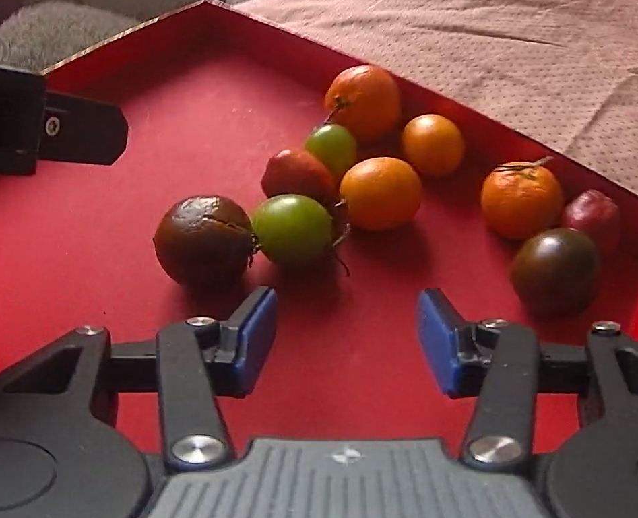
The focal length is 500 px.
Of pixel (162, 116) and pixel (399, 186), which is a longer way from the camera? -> Pixel (162, 116), I'd say.
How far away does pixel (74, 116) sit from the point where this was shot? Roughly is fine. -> Approximately 13 centimetres.
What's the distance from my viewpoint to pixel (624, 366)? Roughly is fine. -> The camera is 8 centimetres from pixel (624, 366).
